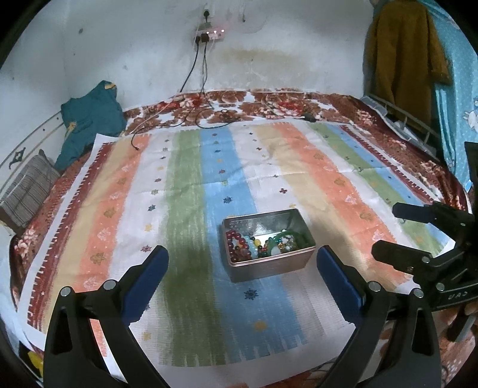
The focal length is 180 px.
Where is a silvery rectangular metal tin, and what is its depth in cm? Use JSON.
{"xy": [270, 262], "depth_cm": 26.0}
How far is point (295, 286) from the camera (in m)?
0.27
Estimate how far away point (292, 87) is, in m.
1.00
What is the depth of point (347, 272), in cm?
7.6
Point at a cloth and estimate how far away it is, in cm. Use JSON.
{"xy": [191, 185], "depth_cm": 47.0}
